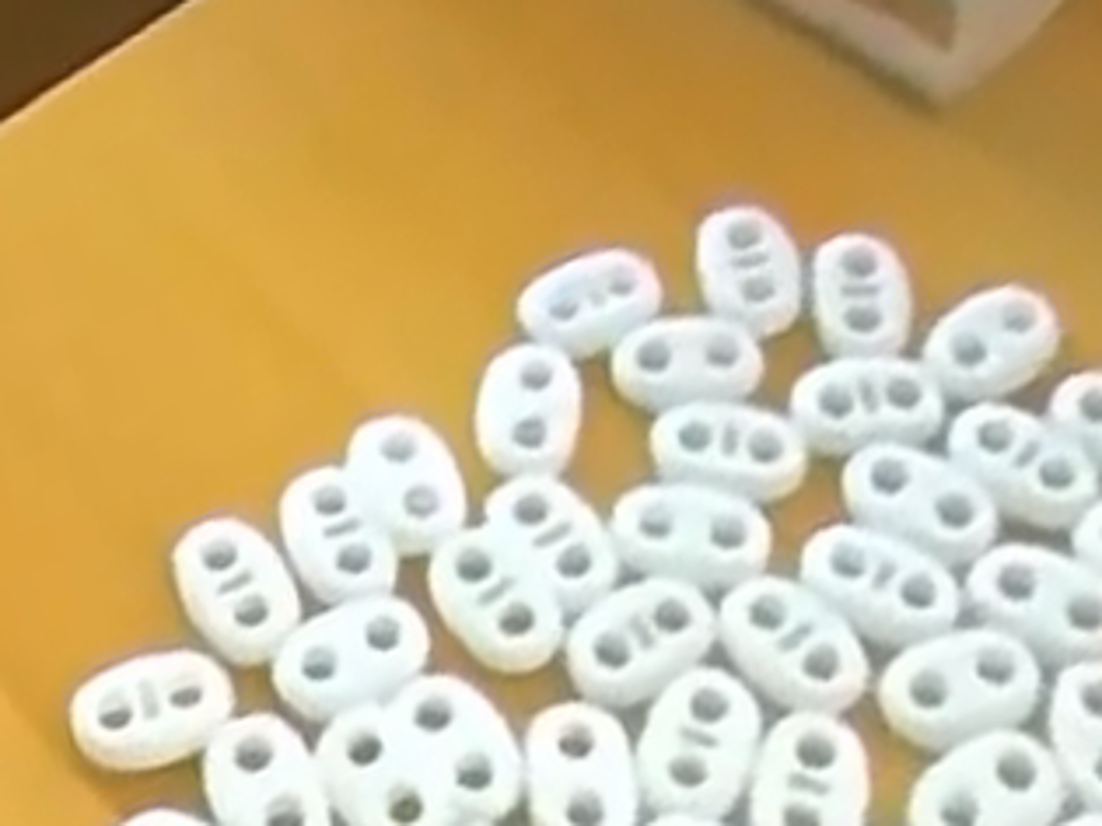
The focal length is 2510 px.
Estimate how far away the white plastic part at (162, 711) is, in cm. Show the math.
Edges: (67, 705), (236, 705)
Physical span ≈ 2.4 cm
Apparent span = 236 − 67 = 169 px
Depth = focal length × physical span / apparent span = 2510 × 2.4 / 169 = 35.6 cm
